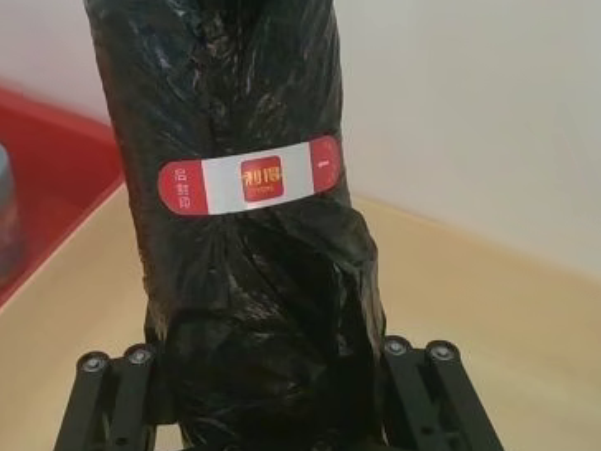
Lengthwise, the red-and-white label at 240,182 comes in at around 3.3 cm.
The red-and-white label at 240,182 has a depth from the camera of 11.2 cm.
